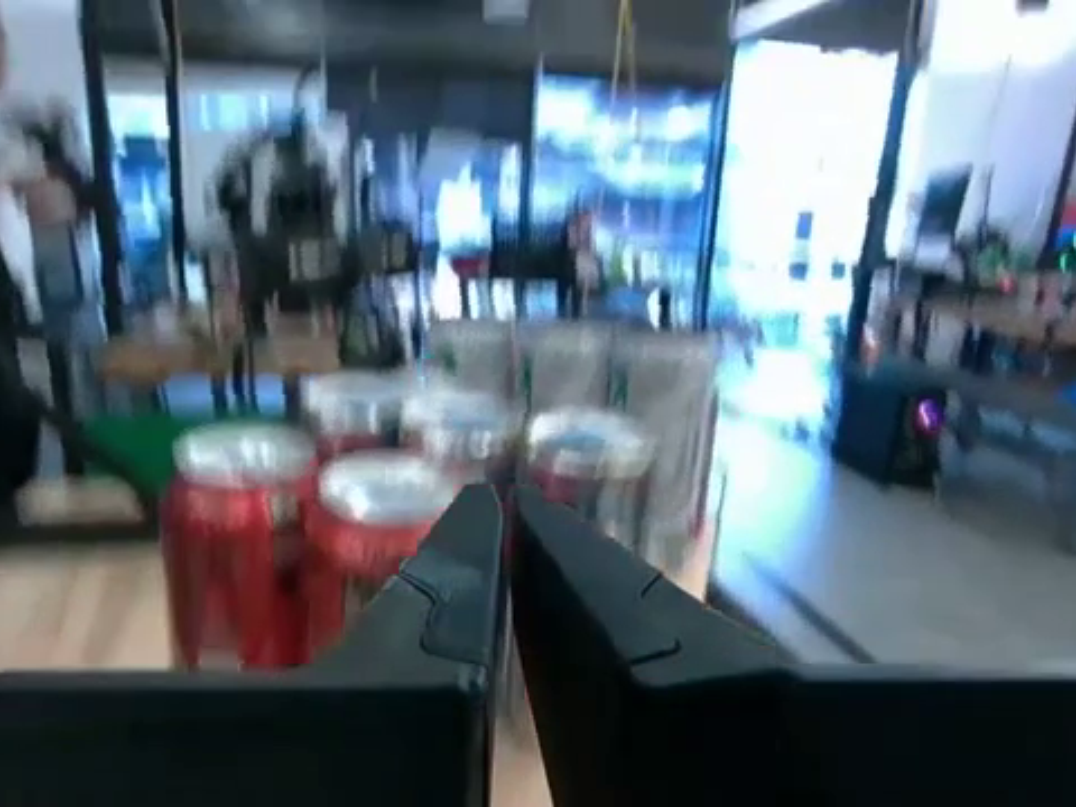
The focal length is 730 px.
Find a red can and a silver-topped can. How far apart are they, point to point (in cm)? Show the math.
Red can: at (240, 492), depth ≈ 26.1 cm
Silver-topped can: at (590, 451), depth ≈ 27.6 cm
Offset in the image plane ≈ 12.8 cm
Depth offset = 27.6 − 26.1 = 1.5 cm
Straight-line distance = √(offset in the image plane² + depth offset²) = √(12.8² + 1.5²) = 12.9 cm
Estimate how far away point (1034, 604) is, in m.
2.258
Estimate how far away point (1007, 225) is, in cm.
366.7
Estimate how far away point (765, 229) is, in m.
4.335
